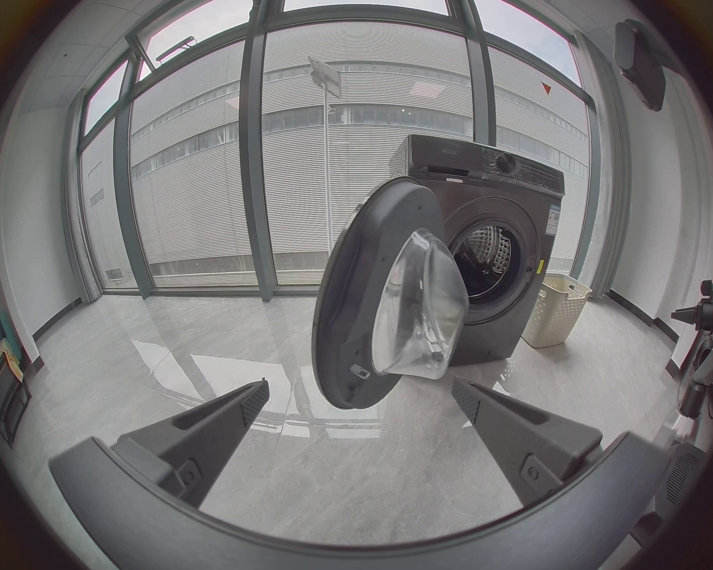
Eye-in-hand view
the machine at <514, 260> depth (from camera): 23 inches
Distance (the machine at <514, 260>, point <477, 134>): 40 inches
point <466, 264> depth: 31 inches
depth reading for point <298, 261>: 55 inches
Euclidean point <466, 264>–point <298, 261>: 43 inches
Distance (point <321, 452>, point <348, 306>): 22 inches
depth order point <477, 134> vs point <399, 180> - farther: point <477, 134>
